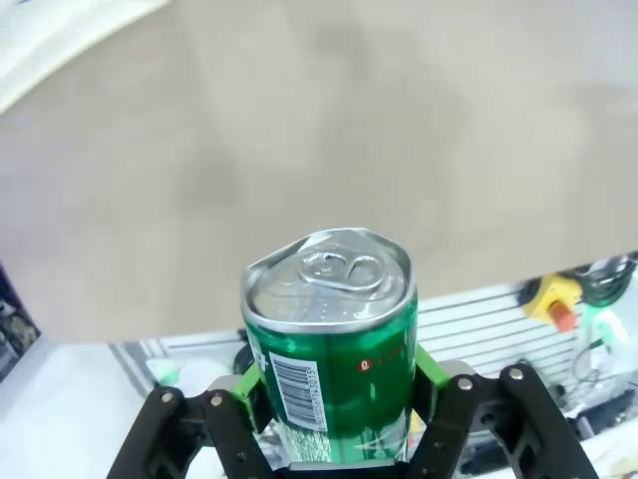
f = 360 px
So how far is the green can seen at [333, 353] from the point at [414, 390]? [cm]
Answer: 4.4 centimetres
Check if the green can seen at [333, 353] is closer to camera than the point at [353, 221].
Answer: yes
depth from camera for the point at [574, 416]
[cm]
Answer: 66.6 centimetres
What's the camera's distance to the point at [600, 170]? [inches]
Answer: 11.8 inches
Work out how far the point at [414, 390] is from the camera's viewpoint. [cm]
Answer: 11.0 centimetres
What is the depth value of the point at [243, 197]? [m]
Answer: 0.332 metres
